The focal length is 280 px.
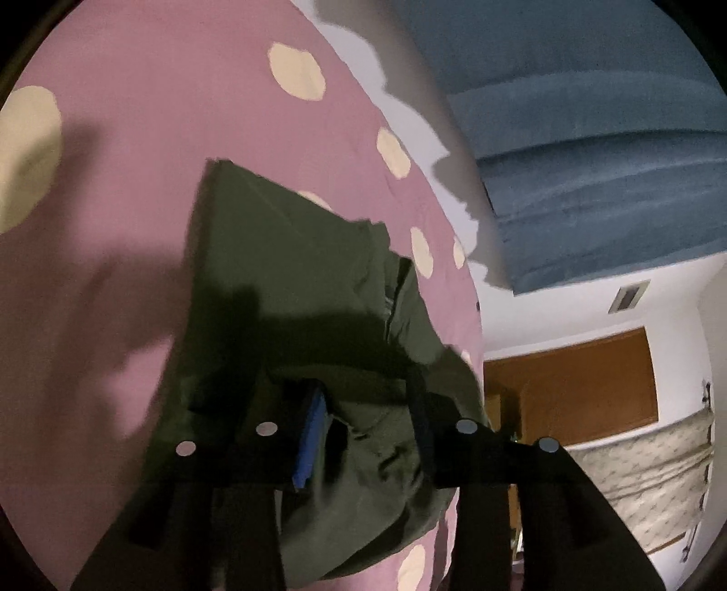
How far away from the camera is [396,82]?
514mm

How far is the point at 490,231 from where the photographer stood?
3.179 feet

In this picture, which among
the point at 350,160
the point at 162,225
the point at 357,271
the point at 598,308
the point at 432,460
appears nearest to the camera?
the point at 432,460

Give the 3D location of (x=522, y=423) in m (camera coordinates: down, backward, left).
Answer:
(0.871, -1.685, -1.166)

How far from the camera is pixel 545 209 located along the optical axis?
0.74 metres

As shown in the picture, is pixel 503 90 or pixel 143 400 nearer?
pixel 143 400

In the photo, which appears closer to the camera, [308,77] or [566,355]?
[308,77]

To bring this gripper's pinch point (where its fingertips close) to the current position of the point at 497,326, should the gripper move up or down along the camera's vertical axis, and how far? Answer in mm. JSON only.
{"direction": "down", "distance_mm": 114}

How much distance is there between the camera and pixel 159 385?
0.369ft

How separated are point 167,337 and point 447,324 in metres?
0.56

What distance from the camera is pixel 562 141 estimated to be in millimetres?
508

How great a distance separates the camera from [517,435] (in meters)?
1.69

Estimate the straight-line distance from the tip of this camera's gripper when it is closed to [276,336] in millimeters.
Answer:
75

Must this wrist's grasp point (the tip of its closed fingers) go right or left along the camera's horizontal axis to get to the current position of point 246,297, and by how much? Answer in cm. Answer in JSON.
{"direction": "left", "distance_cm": 7.4}

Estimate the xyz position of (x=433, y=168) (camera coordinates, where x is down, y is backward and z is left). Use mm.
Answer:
(-408, -750, -210)

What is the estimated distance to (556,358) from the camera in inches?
75.58

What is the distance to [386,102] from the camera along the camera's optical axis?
56.8 centimetres

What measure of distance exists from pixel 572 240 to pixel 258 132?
107.1 centimetres

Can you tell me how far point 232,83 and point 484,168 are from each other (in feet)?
2.19

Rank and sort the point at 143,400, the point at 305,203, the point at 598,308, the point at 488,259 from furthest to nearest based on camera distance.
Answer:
the point at 598,308, the point at 488,259, the point at 305,203, the point at 143,400

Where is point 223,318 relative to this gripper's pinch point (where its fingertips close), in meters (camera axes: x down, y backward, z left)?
(-0.027, -0.022, 0.084)

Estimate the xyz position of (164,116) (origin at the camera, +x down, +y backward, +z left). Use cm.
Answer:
(-12.8, -12.0, 13.6)

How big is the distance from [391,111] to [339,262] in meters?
0.57

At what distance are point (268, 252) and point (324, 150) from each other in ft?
0.56

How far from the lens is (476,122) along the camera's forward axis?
0.52 meters

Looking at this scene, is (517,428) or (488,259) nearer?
(488,259)

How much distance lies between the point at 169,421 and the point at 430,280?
0.50m
